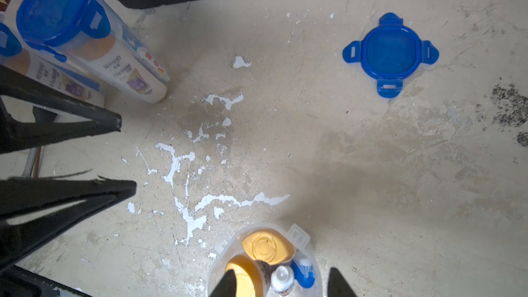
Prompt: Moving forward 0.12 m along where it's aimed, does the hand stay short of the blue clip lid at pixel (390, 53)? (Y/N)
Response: Y

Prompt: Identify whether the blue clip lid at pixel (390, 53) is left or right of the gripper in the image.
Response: right

